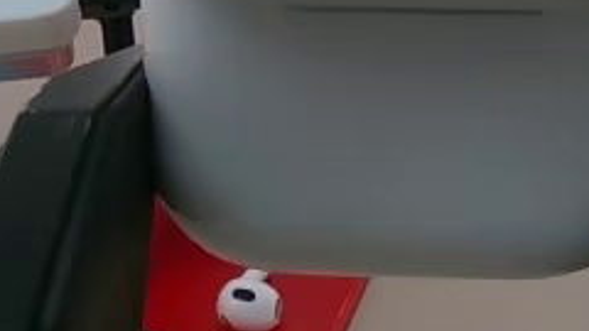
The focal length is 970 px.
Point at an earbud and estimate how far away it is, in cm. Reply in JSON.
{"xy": [249, 307], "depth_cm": 26.3}
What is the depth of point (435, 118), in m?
0.086
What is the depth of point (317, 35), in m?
0.085
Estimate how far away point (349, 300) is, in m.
0.275
